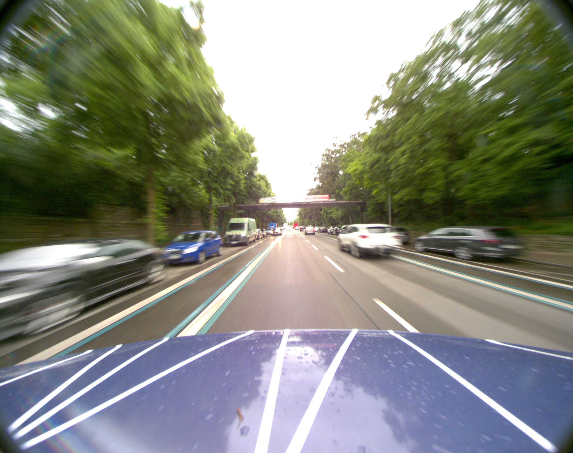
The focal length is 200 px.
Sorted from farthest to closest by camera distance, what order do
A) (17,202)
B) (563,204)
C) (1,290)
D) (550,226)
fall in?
(563,204) > (550,226) > (17,202) > (1,290)

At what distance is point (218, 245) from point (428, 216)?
2099cm

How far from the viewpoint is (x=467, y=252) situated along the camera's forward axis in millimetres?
8518

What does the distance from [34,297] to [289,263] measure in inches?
294

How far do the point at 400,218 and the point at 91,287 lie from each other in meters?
29.2

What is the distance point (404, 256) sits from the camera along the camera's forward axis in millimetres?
7641

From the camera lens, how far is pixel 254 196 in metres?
24.9

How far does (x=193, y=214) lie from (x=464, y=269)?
77.2 ft

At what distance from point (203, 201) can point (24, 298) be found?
23.9 meters

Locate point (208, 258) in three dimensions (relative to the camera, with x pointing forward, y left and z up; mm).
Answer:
(9753, 3843, -1420)

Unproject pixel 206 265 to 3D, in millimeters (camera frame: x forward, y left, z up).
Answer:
(9422, 3791, -1709)

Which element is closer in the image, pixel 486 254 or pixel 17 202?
pixel 486 254

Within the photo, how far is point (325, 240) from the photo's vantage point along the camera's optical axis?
24.2 meters

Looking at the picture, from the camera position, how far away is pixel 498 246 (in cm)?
771

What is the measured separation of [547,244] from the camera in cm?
985

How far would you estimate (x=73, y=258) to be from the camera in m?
3.92

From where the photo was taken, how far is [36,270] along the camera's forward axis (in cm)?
352

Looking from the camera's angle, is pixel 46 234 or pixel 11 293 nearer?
pixel 11 293

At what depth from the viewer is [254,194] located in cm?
2625

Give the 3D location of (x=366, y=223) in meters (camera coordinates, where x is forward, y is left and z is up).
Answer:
(37.56, -14.77, 1.07)

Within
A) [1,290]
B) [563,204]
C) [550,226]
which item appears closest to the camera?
[1,290]

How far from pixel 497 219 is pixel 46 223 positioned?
88.8 ft
